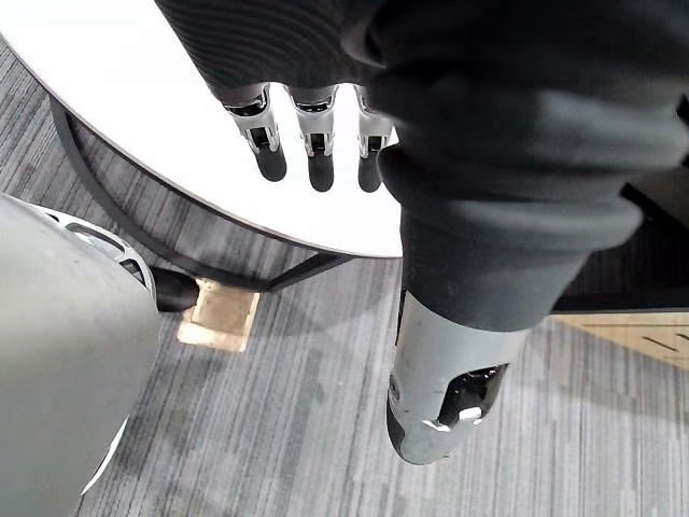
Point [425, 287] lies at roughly 7.4 centimeters from the camera.
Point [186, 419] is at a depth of 55.9 centimeters.
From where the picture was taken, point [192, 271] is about 59.9 centimeters away.
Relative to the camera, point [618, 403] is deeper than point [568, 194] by 108.8 centimeters.
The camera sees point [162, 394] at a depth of 54.9 centimeters.
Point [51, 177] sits 53.5 centimeters from the camera.
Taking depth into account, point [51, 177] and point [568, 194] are 73.1 centimeters apart.
